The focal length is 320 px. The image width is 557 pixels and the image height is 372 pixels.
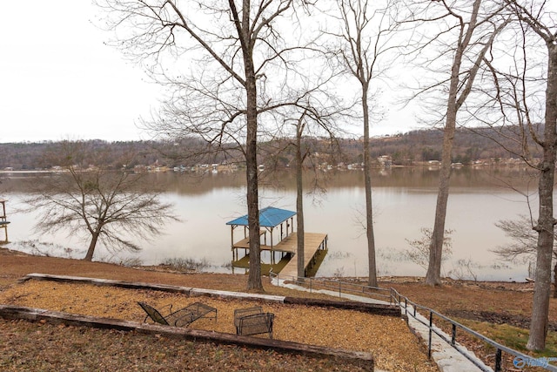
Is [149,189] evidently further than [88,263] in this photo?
Yes

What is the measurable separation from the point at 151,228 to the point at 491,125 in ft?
50.8

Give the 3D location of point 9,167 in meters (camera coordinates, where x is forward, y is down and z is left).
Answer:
(40.38, -2.32, 34.22)

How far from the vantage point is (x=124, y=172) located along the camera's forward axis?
16.5m

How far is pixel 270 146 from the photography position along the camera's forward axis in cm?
927

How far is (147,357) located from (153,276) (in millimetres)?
7718

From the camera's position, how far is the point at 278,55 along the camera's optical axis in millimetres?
8047

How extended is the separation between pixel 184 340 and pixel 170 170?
545cm

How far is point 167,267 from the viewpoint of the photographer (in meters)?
16.8

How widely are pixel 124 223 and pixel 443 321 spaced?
15480 mm

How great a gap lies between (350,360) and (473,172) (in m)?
63.5

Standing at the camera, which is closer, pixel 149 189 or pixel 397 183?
pixel 149 189

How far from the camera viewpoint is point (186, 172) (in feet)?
27.1

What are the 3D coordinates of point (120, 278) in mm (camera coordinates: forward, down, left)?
(10078, 2925, 5009)

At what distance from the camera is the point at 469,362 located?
4.37 meters

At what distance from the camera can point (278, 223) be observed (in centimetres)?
1953

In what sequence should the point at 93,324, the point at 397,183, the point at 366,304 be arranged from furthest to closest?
the point at 397,183, the point at 366,304, the point at 93,324

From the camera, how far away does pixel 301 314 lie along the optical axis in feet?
19.6

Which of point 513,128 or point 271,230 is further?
point 271,230

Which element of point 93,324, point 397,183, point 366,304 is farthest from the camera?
point 397,183

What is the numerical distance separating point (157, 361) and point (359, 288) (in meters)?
9.51

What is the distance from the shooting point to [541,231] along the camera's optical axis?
206 inches

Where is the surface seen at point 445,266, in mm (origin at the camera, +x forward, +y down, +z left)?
(17016, 4287, -8923)
